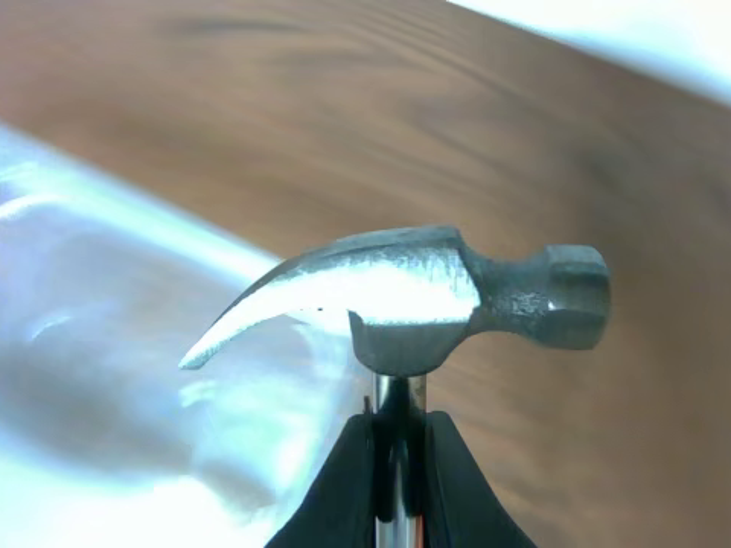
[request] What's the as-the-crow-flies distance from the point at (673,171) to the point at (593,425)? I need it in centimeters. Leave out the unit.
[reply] 20.0
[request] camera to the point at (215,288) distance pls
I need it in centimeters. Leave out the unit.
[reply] 35.6
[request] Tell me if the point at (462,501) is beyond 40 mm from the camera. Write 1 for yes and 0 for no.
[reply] 1
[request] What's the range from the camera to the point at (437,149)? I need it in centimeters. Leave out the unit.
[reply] 37.1
